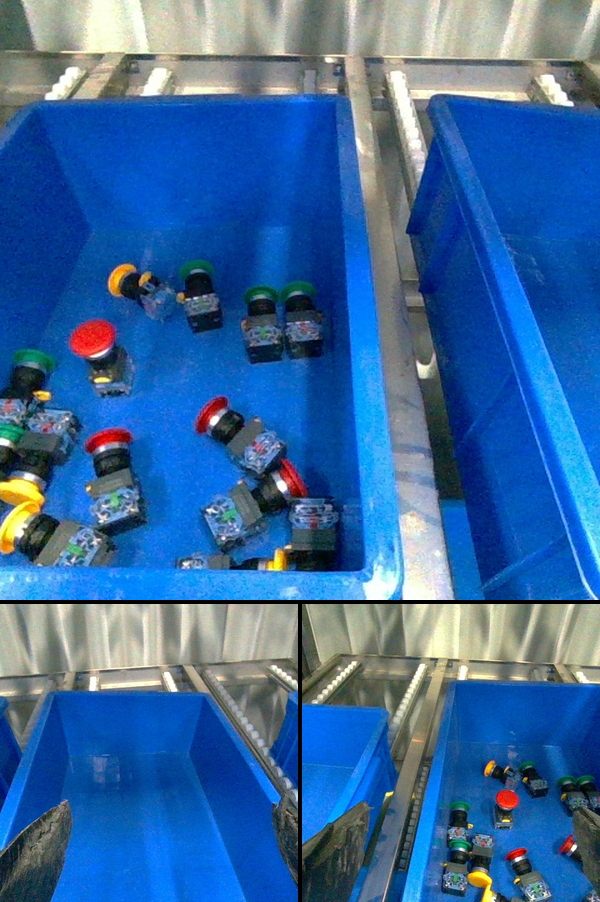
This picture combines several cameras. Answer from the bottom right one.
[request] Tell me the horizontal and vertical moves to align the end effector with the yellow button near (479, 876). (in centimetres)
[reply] 4.2 cm right, 26.6 cm down.
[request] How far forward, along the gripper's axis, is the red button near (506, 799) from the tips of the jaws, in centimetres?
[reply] 27.2 cm.
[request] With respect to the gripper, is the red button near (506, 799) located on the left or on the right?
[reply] Right.
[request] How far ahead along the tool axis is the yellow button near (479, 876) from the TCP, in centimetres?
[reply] 14.9 cm.
